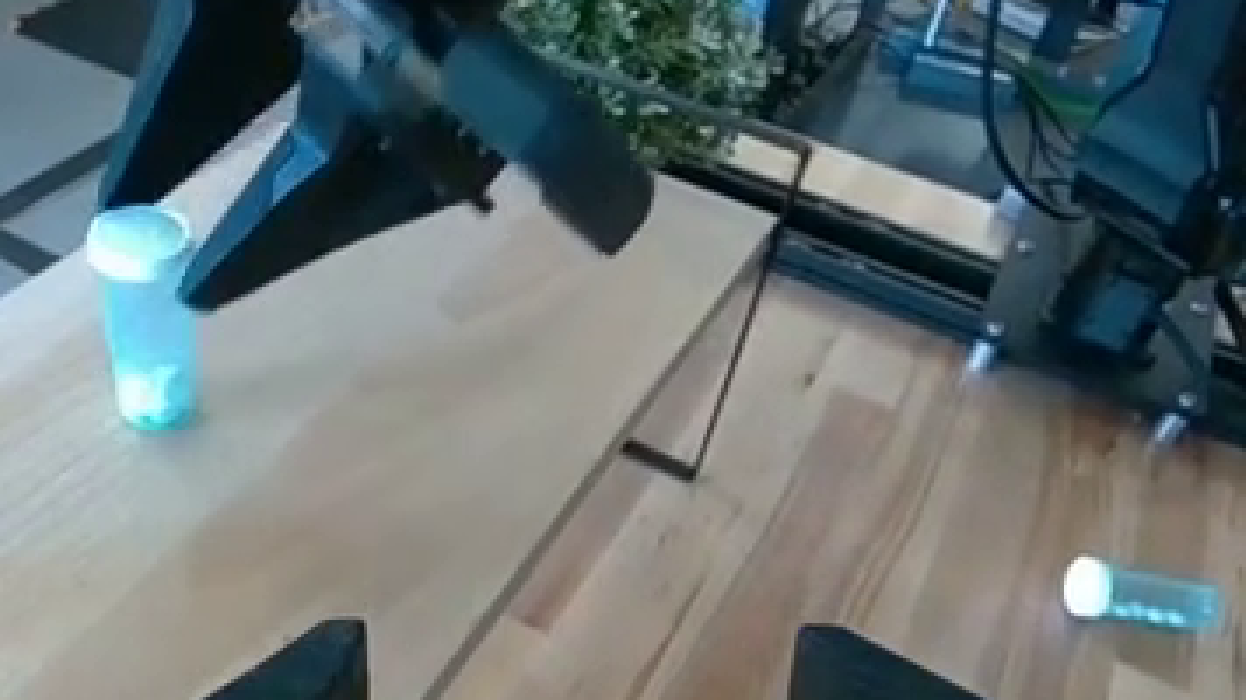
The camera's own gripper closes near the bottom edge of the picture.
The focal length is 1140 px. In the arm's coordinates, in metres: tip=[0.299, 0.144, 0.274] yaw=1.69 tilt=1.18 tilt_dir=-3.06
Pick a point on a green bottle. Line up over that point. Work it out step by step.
Green bottle: at (145, 316)
Going straight down, the gripper lands: below the image
Gap right in the image ~ -0.098 m
Gap up in the image ~ 0.191 m
Image right, in the arm's axes = (cos(yaw), sin(yaw)) = (cos(1.69), sin(1.69)) = (-0.119, 0.993)
Image up, in the arm's axes = (-sin(yaw), cos(yaw)) = (-0.993, -0.119)
Move = gap right * image right + gap up * image up = -0.098 * (-0.119, 0.993) + 0.191 * (-0.993, -0.119) = (-0.178, -0.120) m
New position = tip + move = (0.299, 0.144) + (-0.178, -0.120) = (0.121, 0.024) m
Distance to move = sqrt((-0.178)**2 + (-0.120)**2) = 0.215 m
Already lined up (within 0.02 m)? 0.215 >= 0.02, so no
